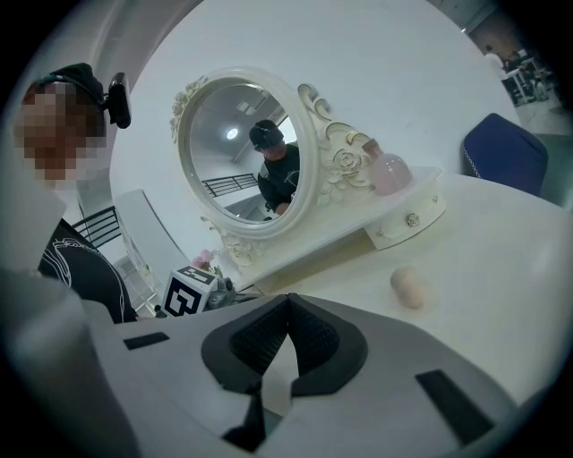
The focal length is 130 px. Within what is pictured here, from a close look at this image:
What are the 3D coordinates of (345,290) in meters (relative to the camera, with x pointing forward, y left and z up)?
(0.243, -0.117, -0.124)

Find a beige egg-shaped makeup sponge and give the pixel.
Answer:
[407, 287]

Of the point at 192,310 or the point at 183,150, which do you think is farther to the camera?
the point at 183,150

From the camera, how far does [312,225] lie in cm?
40.5

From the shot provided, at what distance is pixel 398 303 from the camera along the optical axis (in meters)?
0.14

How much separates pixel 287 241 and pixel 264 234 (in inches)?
3.27

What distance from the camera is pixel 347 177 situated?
313 millimetres

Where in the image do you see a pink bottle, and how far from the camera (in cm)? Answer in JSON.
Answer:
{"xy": [389, 173], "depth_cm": 20.4}

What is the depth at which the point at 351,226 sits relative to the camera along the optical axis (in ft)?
0.81

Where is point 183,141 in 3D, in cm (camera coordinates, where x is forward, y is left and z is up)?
(44.6, 44.5, 37.6)

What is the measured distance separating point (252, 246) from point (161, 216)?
84.4 centimetres

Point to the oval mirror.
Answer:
(243, 153)

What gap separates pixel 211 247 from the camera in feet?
2.17

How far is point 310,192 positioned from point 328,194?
49 millimetres

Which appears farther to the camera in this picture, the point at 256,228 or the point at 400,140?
the point at 256,228

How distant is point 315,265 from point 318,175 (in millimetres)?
267

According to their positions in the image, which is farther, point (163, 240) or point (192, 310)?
point (163, 240)

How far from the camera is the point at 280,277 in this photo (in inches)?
19.77

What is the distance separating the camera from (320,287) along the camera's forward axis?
12.09 inches

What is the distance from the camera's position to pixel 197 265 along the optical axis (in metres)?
0.52
